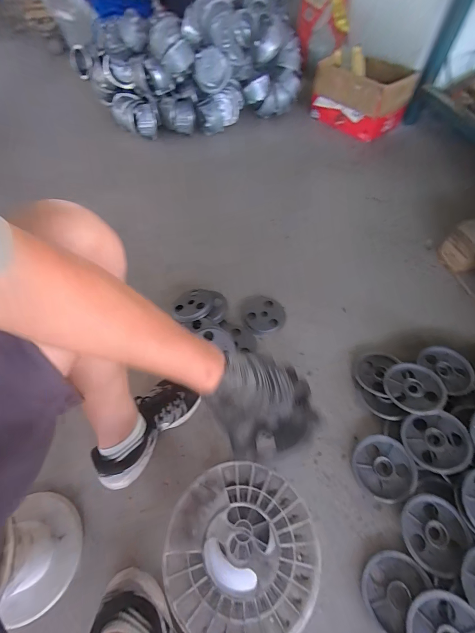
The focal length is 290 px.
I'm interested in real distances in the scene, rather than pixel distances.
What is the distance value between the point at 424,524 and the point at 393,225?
922 millimetres

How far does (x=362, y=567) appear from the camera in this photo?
1.788ft

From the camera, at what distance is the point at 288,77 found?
1.35 metres

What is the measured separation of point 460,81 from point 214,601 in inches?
74.27

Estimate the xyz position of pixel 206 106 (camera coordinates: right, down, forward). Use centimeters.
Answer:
(-13.8, -91.9, 128.2)

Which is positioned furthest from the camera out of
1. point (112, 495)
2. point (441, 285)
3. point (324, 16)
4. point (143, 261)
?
point (324, 16)

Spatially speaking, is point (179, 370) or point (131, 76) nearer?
point (179, 370)

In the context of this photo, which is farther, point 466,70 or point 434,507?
point 466,70

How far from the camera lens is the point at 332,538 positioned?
0.57 m

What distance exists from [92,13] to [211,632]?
276.7cm

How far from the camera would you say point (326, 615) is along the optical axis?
0.53m

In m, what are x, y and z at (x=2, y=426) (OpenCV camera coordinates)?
(-0.264, 0.123, 0.330)

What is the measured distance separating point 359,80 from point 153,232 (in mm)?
1054

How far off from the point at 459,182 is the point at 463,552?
110.5 centimetres

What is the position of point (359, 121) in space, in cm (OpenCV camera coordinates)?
(52.5, -84.2, 126.4)

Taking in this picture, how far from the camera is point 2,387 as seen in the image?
33.3 centimetres

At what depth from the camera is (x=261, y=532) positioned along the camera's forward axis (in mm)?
563

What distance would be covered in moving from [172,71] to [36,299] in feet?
4.34

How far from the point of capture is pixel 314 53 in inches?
59.09

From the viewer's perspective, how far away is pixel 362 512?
598 mm

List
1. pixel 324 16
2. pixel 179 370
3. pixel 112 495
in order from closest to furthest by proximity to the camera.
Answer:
pixel 179 370, pixel 112 495, pixel 324 16

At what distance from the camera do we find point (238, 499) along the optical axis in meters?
0.42

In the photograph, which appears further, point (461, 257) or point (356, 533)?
point (461, 257)
